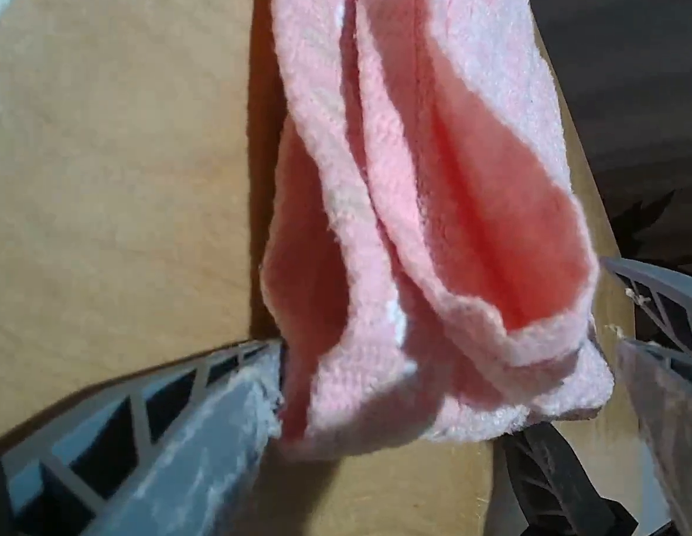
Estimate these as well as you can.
Measure the straight-line distance from pixel <363, 251> to pixel <220, 464>. Give it in cm. A rough figure will do. Leave out the unit.
5
Can you tell me which is farther away, pixel <317, 518> or pixel <363, 251>?
pixel <317, 518>
I'm wondering how far pixel <56, 98> is from pixel <317, 518>. Give it in cm. A rough figure will do. Leave out the unit.
11
pixel <56, 98> or pixel <260, 154> nearer to camera
pixel <56, 98>
How far are pixel <260, 154> and pixel <290, 514> from each other (cm)? A rough figure will do. Leave out the unit.
8
I want to know how far pixel <290, 514> is from the camera. Give it in cm. A rough figure will do. Leave out the unit.
13
Looking at this photo, is pixel <220, 464> or pixel <404, 496> farther from where the picture was taken?
pixel <404, 496>
